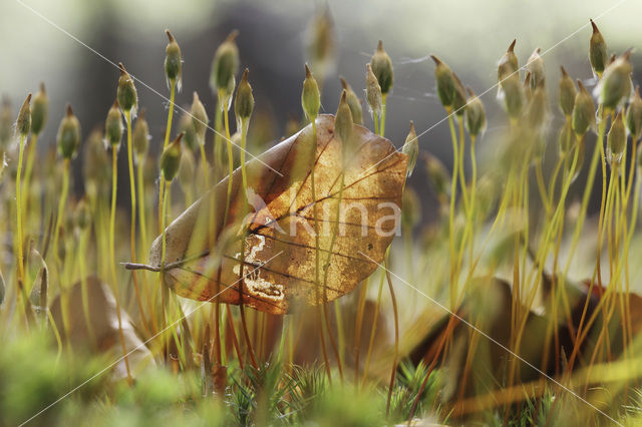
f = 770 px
Determine the physical width of the moss sporophyte capsule at pixel (225, 63). Give it in centimetres. Tell me briefly. Approximately 0.5 cm.
How long is the moss sporophyte capsule at pixel (225, 63) please (centimetres)? Answer in a sentence. I'd put the moss sporophyte capsule at pixel (225, 63) at 1.2 cm.
Estimate the distance between the camera and the moss sporophyte capsule at pixel (225, 63). Give it in centimetres. Answer in a sentence. Its depth is about 15.0 cm.
